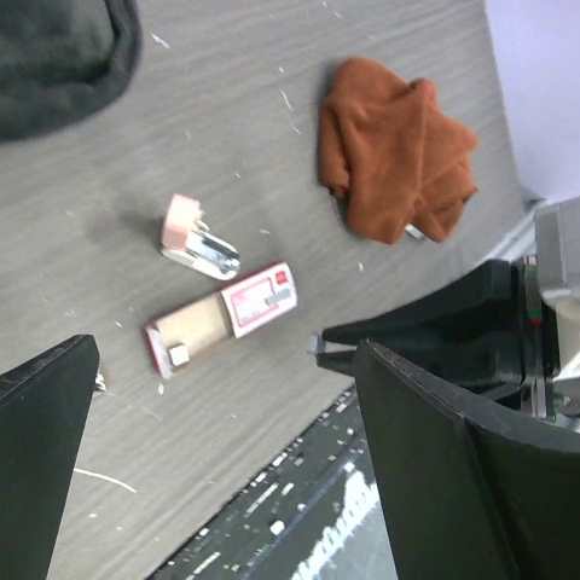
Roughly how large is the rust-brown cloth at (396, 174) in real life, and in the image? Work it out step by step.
Actual span ≈ 14.2 cm
Edges: (395, 241), (399, 79)
Apparent span = √((399 − 395)² + (241 − 79)²) = 162 px
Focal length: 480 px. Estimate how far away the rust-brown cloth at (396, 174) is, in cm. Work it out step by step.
Distance = focal length × actual span ÷ apparent span = 480 × 14.2 ÷ 162 = 42.1 cm
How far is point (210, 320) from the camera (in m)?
0.360
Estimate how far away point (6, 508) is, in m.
0.089
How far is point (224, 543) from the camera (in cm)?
37.6
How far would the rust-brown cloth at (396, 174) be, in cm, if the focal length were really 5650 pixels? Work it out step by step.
Distance = focal length × actual span ÷ apparent span = 5650 × 14.2 ÷ 162 = 495.2 cm
